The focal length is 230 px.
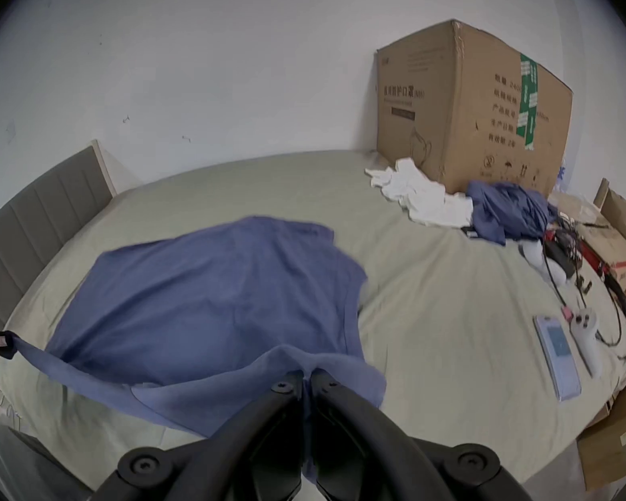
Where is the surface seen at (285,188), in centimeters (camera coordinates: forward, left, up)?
(65.4, 8.0, 18.4)

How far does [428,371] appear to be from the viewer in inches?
8.71

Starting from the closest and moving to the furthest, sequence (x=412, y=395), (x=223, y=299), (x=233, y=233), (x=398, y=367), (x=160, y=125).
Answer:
(x=412, y=395) < (x=398, y=367) < (x=223, y=299) < (x=233, y=233) < (x=160, y=125)

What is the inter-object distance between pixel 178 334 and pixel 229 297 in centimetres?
9.5

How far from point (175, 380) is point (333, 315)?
0.222 meters

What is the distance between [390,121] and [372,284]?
77.0cm

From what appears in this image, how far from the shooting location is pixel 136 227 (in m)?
0.572

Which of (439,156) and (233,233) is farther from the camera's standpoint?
(439,156)

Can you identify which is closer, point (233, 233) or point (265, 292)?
point (265, 292)

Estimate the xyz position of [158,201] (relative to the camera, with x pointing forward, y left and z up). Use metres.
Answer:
(0.723, 0.578, 0.199)

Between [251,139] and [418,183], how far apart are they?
79.7 centimetres

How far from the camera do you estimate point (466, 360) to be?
22.3 centimetres

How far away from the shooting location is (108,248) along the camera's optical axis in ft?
1.626

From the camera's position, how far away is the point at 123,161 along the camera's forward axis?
93.6cm

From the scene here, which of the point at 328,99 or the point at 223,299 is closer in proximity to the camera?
the point at 223,299

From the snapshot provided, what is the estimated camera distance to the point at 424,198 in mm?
488

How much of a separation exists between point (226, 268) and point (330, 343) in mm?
217

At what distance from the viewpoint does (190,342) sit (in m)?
0.264

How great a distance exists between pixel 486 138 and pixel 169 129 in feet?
4.193

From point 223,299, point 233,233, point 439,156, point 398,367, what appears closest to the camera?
point 398,367

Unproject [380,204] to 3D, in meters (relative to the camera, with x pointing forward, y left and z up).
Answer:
(0.542, -0.167, 0.115)

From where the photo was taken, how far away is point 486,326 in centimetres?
25.6

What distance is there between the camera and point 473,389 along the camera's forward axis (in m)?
0.192
